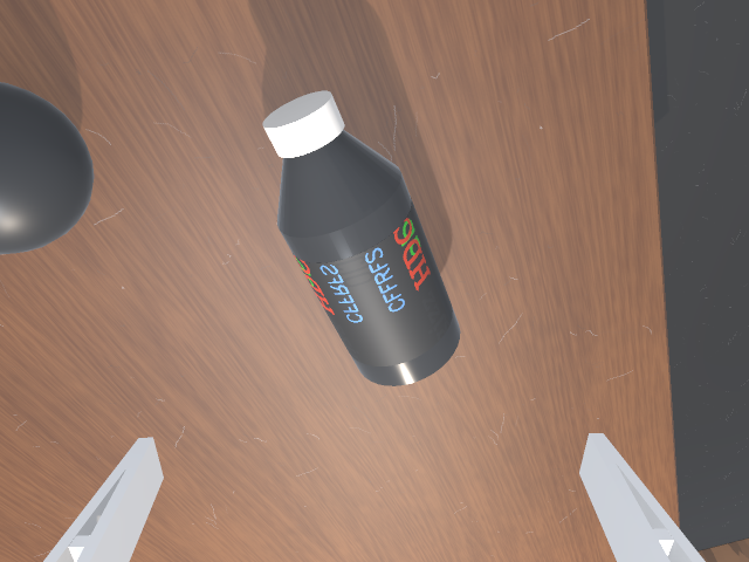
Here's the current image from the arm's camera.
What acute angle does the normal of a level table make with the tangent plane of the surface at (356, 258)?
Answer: approx. 88 degrees
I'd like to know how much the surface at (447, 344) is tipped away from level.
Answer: approx. 48 degrees
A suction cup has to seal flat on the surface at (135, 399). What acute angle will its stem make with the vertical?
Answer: approx. 0 degrees
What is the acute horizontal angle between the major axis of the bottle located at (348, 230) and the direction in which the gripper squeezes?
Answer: approx. 69 degrees
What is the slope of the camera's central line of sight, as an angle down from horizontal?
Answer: approx. 54 degrees
